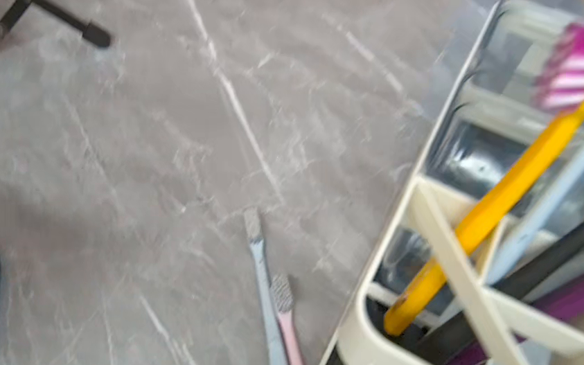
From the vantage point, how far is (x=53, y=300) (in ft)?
0.879

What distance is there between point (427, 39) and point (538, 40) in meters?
0.159

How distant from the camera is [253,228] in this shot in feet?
1.023

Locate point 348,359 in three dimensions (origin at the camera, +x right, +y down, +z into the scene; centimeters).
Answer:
(2.1, 6.5, 18.0)

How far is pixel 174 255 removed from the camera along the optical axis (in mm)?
296

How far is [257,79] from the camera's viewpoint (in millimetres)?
396

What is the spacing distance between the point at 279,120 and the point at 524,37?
161 millimetres

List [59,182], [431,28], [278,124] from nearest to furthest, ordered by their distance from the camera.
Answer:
[59,182]
[278,124]
[431,28]

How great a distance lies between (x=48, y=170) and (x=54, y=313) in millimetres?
107

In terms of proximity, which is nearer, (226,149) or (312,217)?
(312,217)

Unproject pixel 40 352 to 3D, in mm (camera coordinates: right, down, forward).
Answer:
(-150, 94, 248)

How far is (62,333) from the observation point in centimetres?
25.6

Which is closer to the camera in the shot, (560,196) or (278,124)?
(560,196)

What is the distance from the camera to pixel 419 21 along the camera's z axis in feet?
1.494

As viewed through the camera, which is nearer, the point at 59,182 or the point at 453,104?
the point at 453,104

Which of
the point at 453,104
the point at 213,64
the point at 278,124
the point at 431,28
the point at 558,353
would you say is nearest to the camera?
the point at 558,353

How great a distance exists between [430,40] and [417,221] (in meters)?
0.283

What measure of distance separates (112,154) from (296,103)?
0.147 meters

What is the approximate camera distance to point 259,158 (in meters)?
0.349

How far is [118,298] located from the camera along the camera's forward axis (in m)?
0.273

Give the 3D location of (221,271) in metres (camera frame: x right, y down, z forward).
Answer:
(-0.047, 0.054, 0.292)

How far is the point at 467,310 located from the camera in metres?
0.182
